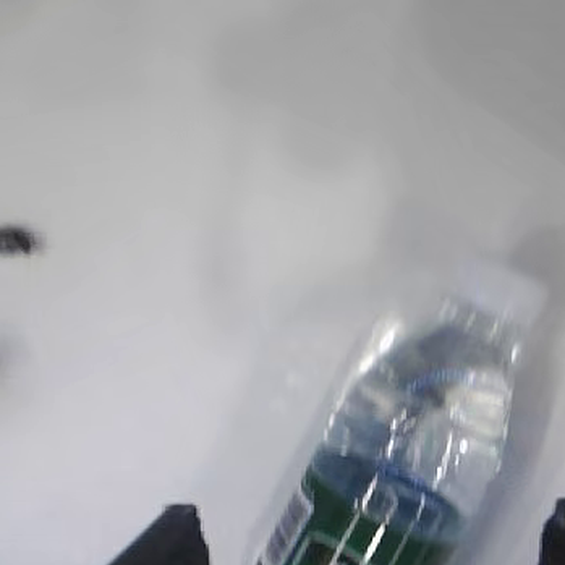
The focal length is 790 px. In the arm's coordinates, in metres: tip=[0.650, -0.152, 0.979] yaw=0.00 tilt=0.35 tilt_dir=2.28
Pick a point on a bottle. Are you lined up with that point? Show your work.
Bottle: at (407, 462)
Spot straight below the gripper: (459, 363)
Gap right in the image ≈ -0.016 m
Gap up in the image ≈ -0.031 m
Image right, in the arm's axes = (cos(yaw), sin(yaw)) = (cos(0.00), sin(0.00)) = (1.000, 0.000)
Image up, in the arm's axes = (-sin(yaw), cos(yaw)) = (0.000, 1.000)
Move = gap right × image right + gap up × image up = -0.016 × (1.000, 0.000) + (-0.031) × (0.000, 1.000) = (-0.016, -0.031) m
Target = tip + move = (0.650, -0.152) + (-0.016, -0.031) = (0.634, -0.183) m
Length of the move = √((-0.016)² + (-0.031)²) = 0.035 m
Lined up (within 0.02 m)? 0.035 ≥ 0.02, so no
